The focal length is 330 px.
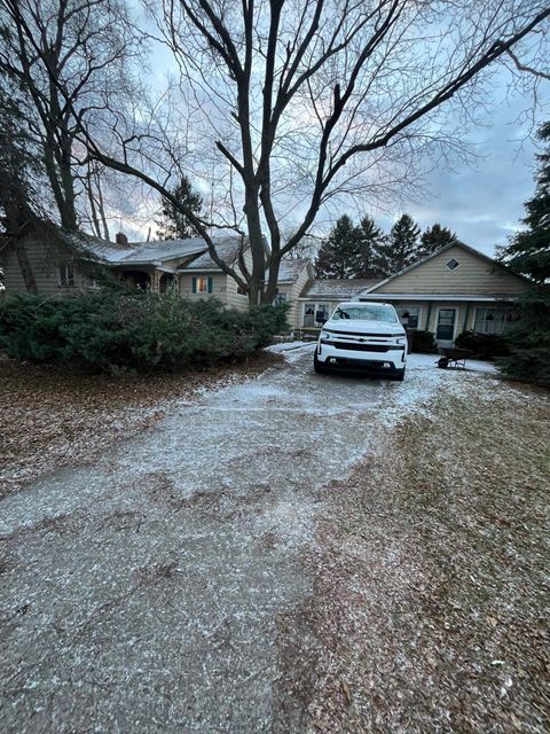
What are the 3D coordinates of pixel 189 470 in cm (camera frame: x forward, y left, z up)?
(315, 81, -98)

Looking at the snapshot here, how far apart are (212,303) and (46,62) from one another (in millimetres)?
7666

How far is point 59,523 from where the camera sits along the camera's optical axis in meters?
2.37

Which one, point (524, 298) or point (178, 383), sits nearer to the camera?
point (178, 383)

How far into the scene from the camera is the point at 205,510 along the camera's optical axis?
253 centimetres

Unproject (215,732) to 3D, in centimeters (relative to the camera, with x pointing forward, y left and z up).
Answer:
(121, 21, -132)

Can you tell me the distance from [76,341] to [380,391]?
5413 mm

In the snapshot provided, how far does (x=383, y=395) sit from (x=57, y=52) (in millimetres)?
15703

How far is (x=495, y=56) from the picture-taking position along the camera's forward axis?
8078mm

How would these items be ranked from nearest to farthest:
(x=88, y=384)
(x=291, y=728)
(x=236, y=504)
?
(x=291, y=728) → (x=236, y=504) → (x=88, y=384)

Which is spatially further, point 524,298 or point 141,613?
point 524,298

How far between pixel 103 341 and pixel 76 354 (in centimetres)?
81

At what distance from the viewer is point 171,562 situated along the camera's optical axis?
202 centimetres

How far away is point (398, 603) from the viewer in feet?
5.85

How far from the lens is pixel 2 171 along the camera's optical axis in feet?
22.4

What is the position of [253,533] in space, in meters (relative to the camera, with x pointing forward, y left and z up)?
(2.29, 0.15, -1.15)

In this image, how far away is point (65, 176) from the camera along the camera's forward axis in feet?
31.4

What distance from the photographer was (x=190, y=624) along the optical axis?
5.33 feet

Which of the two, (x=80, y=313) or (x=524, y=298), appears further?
(x=524, y=298)

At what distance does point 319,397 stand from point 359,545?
3.61 meters

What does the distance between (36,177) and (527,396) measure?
12.4m

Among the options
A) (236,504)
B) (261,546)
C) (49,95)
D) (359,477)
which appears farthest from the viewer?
(49,95)

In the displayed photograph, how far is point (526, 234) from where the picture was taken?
9.73 metres
